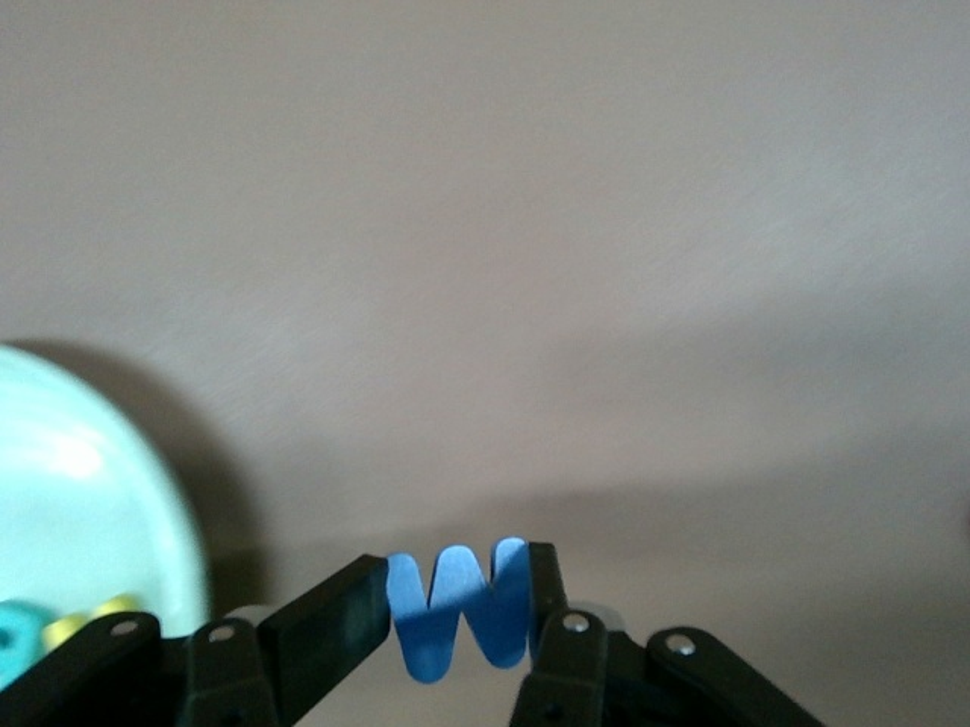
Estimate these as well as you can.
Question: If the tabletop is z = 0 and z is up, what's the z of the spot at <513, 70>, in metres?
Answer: The spot at <513, 70> is 0.000 meters above the tabletop.

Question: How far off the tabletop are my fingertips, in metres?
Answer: To bring its tips level with the tabletop, the hand must descend 0.062 meters.

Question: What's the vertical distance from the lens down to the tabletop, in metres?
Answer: The camera is 0.225 meters above the tabletop.

